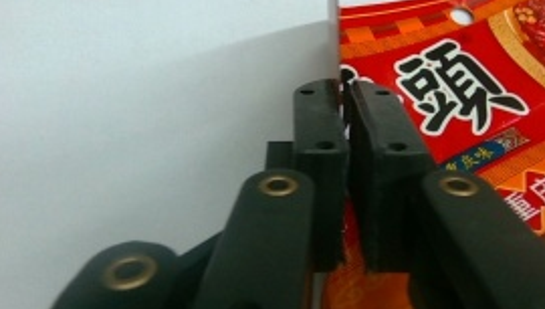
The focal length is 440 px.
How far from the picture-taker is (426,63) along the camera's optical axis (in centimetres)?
12.3

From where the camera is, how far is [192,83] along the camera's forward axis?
4.85 inches

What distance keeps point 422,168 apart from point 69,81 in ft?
0.31

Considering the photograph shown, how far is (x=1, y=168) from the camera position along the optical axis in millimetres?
111

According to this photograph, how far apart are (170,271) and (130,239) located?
0.161 feet

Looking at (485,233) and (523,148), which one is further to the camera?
(523,148)

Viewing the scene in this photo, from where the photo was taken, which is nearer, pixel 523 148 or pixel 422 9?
pixel 523 148

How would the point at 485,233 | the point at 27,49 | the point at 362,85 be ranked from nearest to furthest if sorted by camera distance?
1. the point at 485,233
2. the point at 362,85
3. the point at 27,49

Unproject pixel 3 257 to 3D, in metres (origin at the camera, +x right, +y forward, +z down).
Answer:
(-0.059, 0.103, 0.023)

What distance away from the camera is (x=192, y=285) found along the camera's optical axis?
62 millimetres

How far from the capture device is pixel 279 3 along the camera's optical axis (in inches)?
5.42

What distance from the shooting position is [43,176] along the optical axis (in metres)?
0.11

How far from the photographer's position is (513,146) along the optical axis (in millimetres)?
111

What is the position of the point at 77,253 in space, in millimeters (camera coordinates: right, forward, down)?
(-43, 102, 22)

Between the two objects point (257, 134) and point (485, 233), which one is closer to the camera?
point (485, 233)

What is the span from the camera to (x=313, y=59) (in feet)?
0.42

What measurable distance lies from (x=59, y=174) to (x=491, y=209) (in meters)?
0.10

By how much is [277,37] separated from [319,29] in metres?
0.01

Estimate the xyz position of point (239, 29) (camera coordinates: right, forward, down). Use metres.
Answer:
(-0.010, 0.132, -0.038)

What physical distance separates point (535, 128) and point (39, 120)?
0.13m

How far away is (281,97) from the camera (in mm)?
123

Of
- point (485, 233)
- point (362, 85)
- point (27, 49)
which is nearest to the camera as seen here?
point (485, 233)

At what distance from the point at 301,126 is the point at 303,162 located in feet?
0.04
